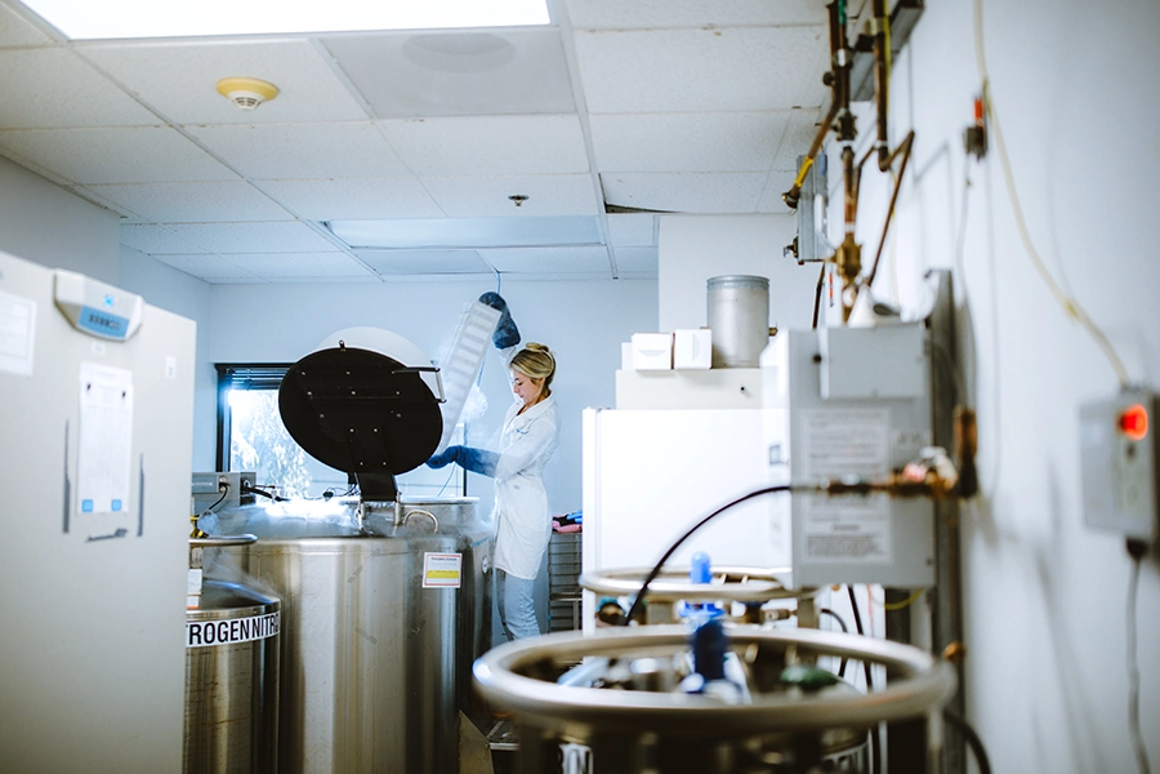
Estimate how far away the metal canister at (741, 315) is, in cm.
265.2
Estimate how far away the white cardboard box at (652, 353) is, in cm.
264.6
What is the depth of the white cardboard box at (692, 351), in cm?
261.9
